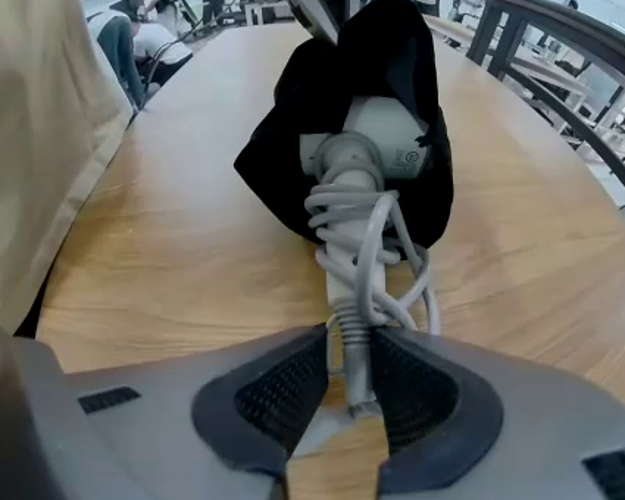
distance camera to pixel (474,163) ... 206 millimetres.
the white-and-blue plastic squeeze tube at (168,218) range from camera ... White-and-blue plastic squeeze tube not found.
